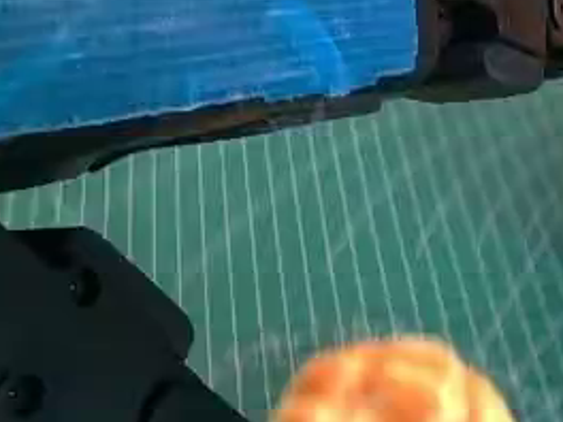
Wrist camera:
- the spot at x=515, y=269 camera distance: 32 centimeters
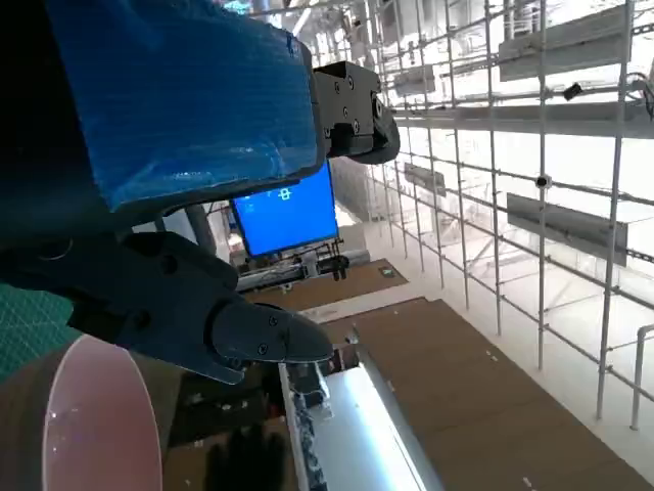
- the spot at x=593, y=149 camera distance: 250 centimeters
